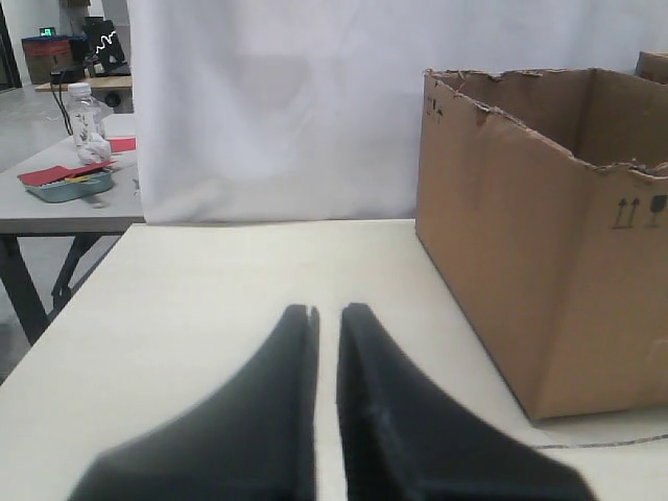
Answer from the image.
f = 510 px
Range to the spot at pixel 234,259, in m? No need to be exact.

The depth is 0.62 m.

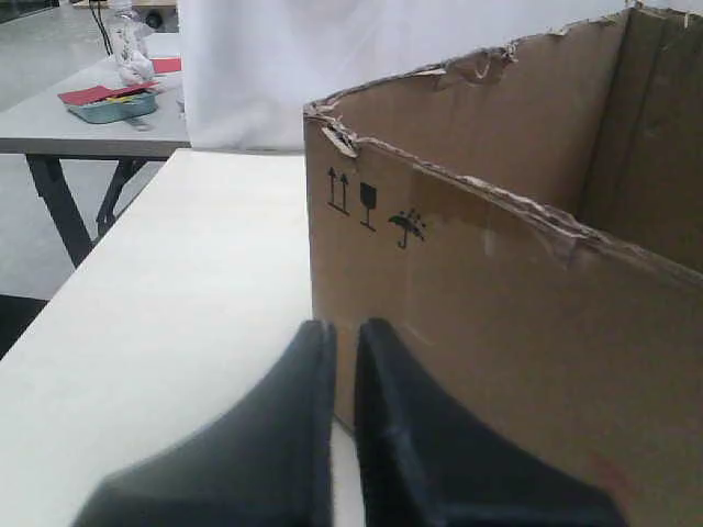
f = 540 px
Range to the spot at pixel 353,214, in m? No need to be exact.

The depth is 0.23 m.

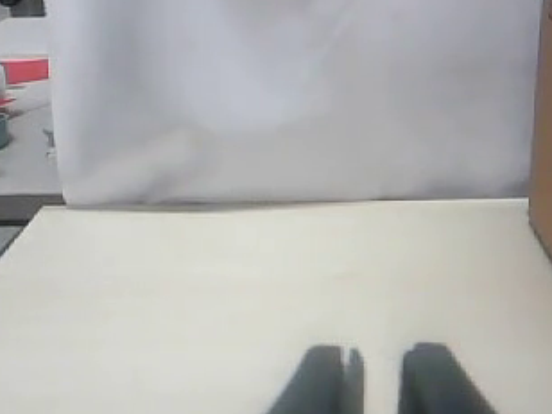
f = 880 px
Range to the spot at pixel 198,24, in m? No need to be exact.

The depth is 0.66 m.

